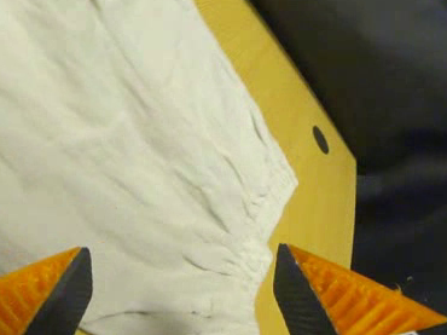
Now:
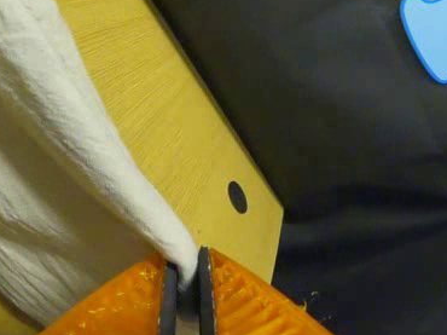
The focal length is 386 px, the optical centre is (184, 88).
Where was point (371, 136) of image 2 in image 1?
[429, 85]
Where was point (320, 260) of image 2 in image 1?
[395, 212]
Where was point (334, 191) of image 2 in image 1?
[400, 137]
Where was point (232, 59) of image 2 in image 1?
[307, 23]
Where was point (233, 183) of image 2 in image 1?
[315, 127]
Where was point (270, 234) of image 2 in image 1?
[348, 183]
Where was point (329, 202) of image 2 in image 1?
[396, 150]
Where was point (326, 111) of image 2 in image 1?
[390, 64]
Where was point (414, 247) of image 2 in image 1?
out of view
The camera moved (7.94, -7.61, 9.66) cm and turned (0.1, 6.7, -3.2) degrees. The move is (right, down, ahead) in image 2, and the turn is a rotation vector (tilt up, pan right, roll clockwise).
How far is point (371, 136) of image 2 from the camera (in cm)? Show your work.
Same point in image 1: (429, 85)
Lens distortion: too large to triangulate
Depth ≈ 61.5 cm
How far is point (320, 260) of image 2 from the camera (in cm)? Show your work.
Same point in image 1: (395, 212)
Lens distortion: too large to triangulate
Depth ≈ 74.9 cm
